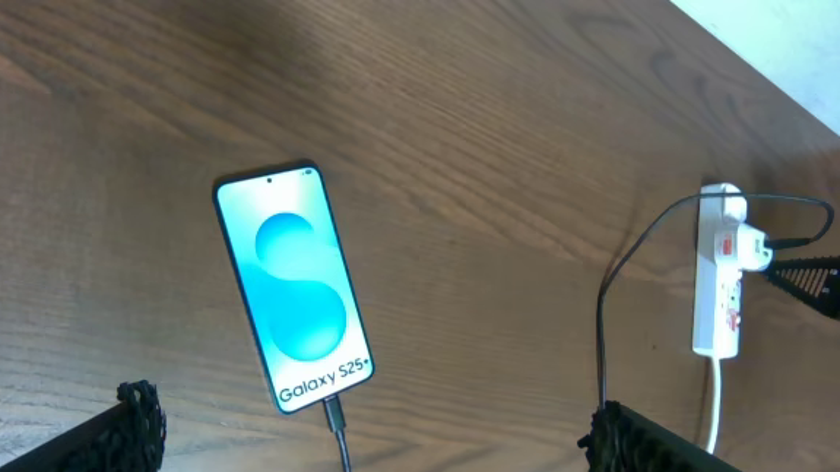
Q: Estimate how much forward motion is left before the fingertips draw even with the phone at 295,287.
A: Approx. 20.6cm
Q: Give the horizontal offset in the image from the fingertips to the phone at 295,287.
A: Left by 5.3cm
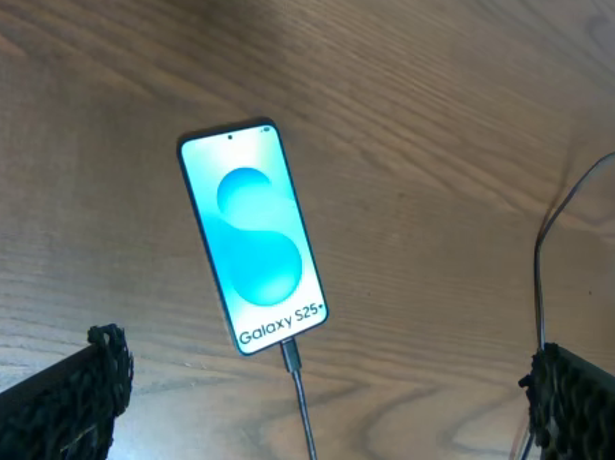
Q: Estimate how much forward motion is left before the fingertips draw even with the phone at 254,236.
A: Approx. 20.6cm
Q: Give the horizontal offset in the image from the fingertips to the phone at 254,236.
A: Left by 5.3cm
